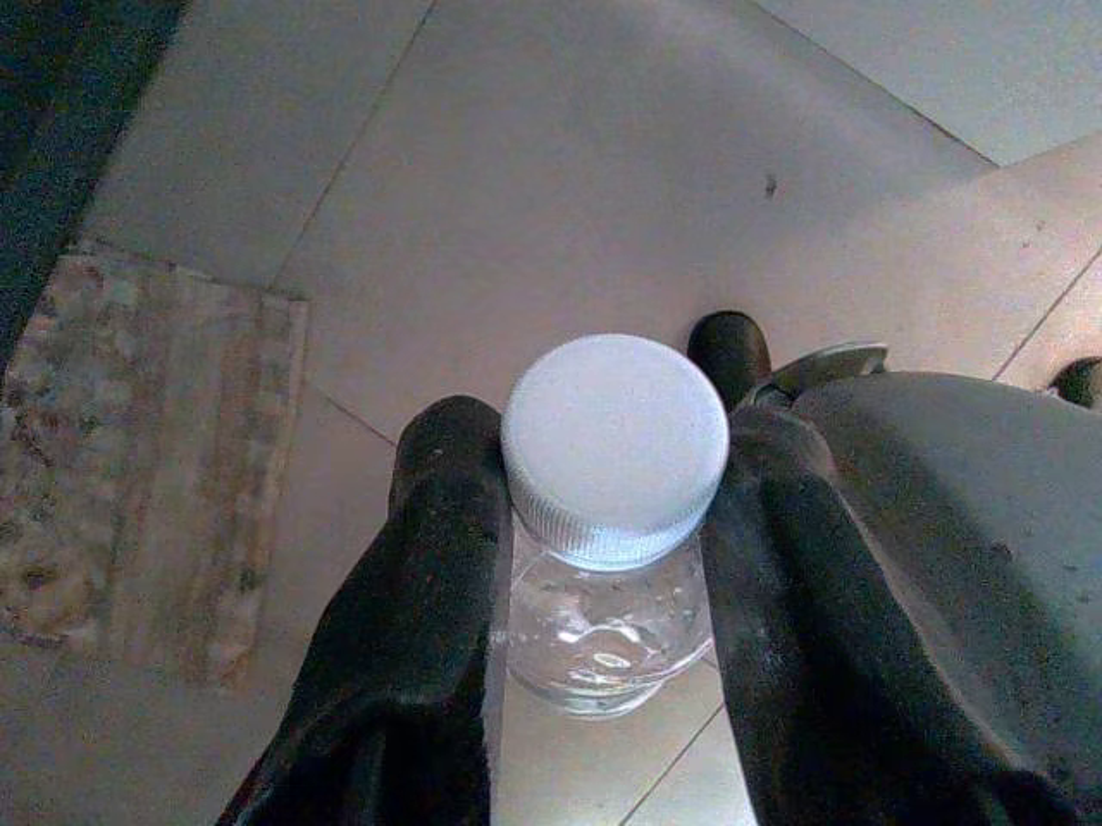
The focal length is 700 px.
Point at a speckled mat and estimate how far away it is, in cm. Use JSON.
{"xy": [136, 467], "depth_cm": 72.2}
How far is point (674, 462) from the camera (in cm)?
8.2
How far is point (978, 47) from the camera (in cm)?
47.4
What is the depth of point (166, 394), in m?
0.708
